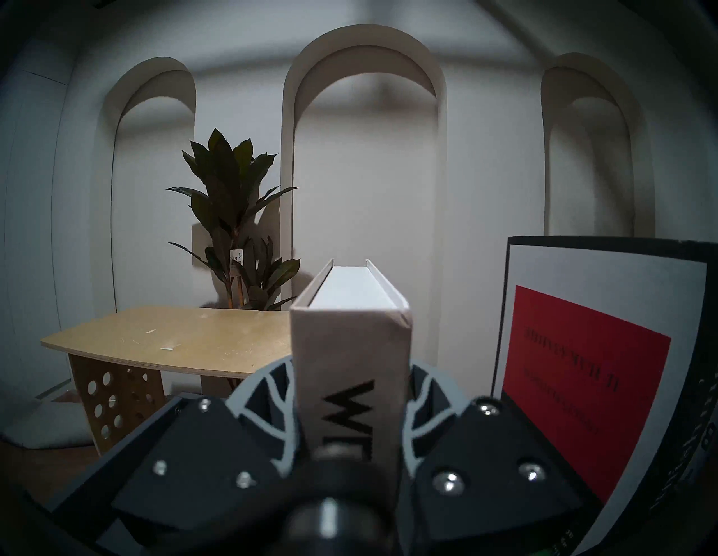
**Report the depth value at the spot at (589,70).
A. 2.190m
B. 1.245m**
B. 1.245m

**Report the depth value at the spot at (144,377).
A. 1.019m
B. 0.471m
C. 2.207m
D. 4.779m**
A. 1.019m

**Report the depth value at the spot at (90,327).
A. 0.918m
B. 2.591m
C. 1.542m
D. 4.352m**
A. 0.918m

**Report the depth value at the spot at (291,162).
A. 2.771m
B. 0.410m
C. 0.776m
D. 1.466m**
D. 1.466m

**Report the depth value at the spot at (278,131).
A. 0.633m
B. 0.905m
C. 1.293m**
C. 1.293m

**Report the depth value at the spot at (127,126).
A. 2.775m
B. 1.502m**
B. 1.502m

